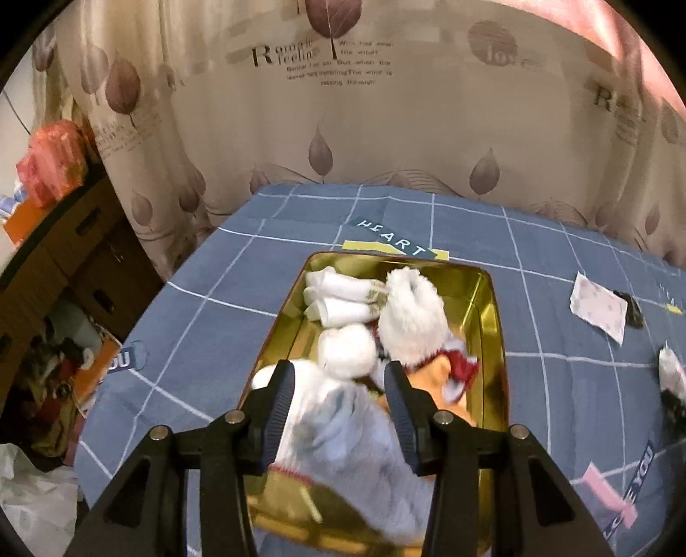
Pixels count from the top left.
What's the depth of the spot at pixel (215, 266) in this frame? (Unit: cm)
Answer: 32.5
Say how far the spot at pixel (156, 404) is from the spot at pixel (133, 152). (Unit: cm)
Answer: 48.3
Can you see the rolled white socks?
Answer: yes
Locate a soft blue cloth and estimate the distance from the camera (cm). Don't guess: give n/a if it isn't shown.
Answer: (347, 446), 12.0 cm
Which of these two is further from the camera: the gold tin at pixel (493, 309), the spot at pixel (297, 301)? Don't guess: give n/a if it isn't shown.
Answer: spot at pixel (297, 301)
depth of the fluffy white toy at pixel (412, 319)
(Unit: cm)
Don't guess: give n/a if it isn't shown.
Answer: 15.8
